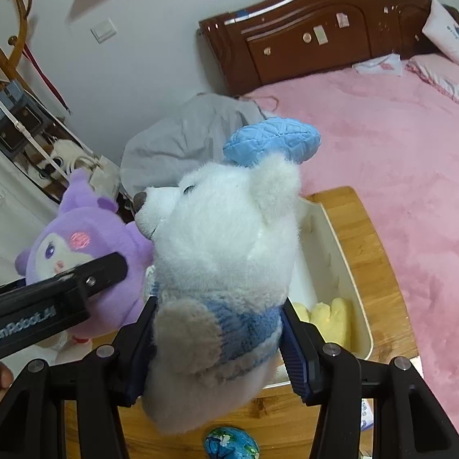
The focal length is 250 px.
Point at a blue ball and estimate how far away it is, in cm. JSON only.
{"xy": [230, 450], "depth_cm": 22.7}
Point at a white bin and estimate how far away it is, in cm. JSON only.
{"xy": [345, 275], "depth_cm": 26.4}
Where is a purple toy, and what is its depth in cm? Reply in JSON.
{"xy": [73, 251], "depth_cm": 13.7}
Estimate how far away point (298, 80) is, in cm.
85.7
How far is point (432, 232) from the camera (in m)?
0.406
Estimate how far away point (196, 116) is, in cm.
78.0
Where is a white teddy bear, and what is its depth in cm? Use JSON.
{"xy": [228, 251], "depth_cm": 7.8}
